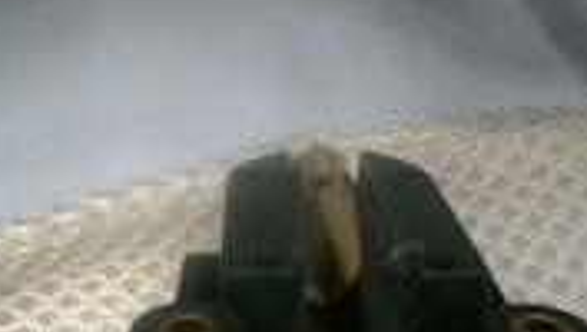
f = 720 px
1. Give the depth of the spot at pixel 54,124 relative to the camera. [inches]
That's 5.2 inches.
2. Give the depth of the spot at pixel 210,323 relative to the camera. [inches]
That's 2.7 inches.
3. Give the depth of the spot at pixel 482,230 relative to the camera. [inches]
That's 3.9 inches.
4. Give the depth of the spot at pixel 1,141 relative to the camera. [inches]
That's 5.1 inches.
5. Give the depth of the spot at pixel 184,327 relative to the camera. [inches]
That's 2.8 inches.
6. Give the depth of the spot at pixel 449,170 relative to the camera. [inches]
That's 4.1 inches.
